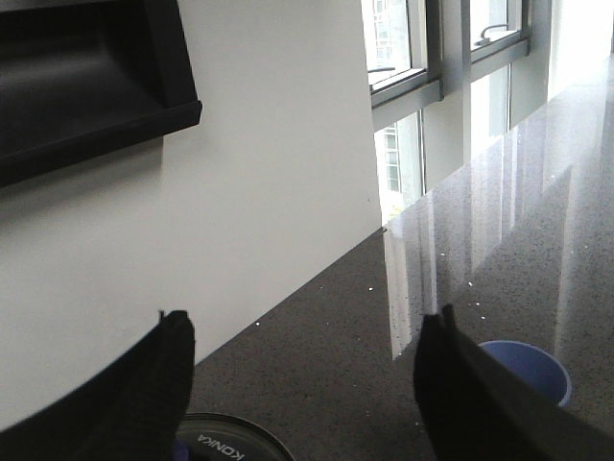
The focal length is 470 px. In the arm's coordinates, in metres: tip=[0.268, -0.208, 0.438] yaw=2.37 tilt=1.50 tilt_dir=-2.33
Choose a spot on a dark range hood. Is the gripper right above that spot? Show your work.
Dark range hood: pixel (97, 81)
Spot straight below the gripper: below the image
Error right in the image ≈ -0.169 m
Error up in the image ≈ 0.325 m
Image right, in the arm's axes = (cos(yaw), sin(yaw)) = (cos(2.37), sin(2.37)) = (-0.717, 0.697)
Image up, in the arm's axes = (-sin(yaw), cos(yaw)) = (-0.697, -0.717)
Move = error right × image right + error up × image up = -0.169 × (-0.717, 0.697) + 0.325 × (-0.697, -0.717) = (-0.105, -0.351) m
Target = tip + move = (0.268, -0.208) + (-0.105, -0.351) = (0.163, -0.559) m
Distance to move = √((-0.105)² + (-0.351)²) = 0.366 m
Lined up (within 0.02 m)? 0.366 ≥ 0.02, so no
